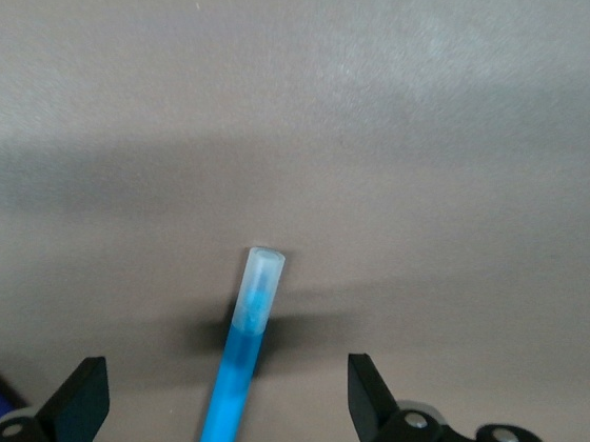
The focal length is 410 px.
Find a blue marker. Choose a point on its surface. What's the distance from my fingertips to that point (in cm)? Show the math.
Where the fingertips would meet: at (228, 362), depth ≈ 16.4 cm
Blue marker: at (256, 294), depth ≈ 17.7 cm
Forward = object depth - fingertip depth = 17.7 - 16.4 = 1.3 cm
Right of the fingertips ≈ 1.1 cm
Down from the fingertips ≈ -2.5 cm
Straight-line distance = √(forward² + right² + down²) = √(1.3² + 1.1² + (-2.5)²) = 3.0 cm
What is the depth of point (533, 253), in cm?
18.2
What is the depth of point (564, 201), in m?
0.177
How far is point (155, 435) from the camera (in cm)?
20.0
